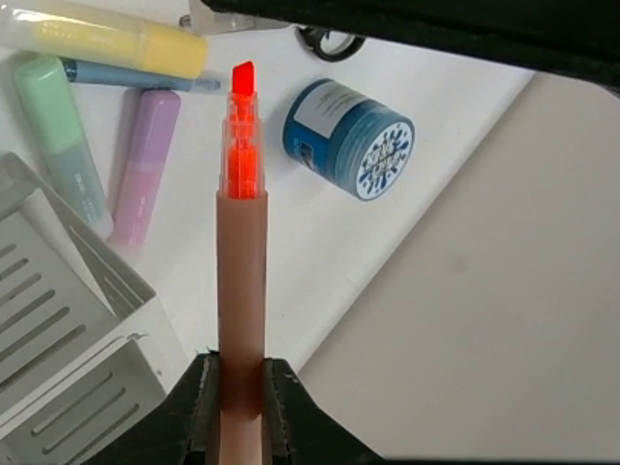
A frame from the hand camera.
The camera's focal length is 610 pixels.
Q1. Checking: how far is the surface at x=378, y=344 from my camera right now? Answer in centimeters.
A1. 68.0 centimeters

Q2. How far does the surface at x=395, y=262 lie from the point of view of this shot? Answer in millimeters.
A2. 708 millimeters

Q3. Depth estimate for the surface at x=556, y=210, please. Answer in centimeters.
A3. 66.9 centimeters

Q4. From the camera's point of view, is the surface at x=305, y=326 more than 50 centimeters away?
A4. yes

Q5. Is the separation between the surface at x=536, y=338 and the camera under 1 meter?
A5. yes

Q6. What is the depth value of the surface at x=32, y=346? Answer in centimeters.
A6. 22.3 centimeters

